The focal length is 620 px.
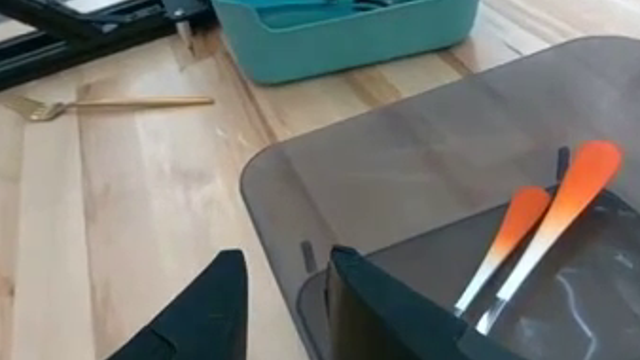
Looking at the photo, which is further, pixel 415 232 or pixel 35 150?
pixel 35 150

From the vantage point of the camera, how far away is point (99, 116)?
48.0 cm

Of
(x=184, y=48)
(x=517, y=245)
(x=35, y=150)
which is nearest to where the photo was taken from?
(x=517, y=245)

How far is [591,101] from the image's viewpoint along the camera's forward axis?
32.6cm

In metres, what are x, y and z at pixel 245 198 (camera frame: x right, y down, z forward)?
(-0.047, 0.011, 0.380)

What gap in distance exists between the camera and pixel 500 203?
0.35 metres

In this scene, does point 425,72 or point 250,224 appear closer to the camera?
point 250,224

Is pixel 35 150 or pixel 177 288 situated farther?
pixel 35 150

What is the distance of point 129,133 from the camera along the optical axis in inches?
17.87

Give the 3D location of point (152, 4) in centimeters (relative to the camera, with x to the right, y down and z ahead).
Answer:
(-16.7, -17.5, 59.5)

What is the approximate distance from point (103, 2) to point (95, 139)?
0.28 metres

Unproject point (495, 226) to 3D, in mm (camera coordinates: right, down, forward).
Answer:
(89, 24, 335)

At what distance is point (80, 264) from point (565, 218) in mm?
263

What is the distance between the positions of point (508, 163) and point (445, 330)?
30.7cm

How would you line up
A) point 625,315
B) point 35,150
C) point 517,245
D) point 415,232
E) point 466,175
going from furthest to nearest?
point 35,150 → point 466,175 → point 415,232 → point 517,245 → point 625,315

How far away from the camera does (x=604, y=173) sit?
323 mm

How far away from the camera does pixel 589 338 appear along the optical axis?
28.0 cm

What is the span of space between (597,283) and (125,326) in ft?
0.75

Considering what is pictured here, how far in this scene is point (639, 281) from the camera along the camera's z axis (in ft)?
0.98

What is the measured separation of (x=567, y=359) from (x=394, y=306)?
0.22m

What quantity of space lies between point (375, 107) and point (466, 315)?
18.7 centimetres

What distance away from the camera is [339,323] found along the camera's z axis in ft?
0.33

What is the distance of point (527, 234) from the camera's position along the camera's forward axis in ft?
1.05
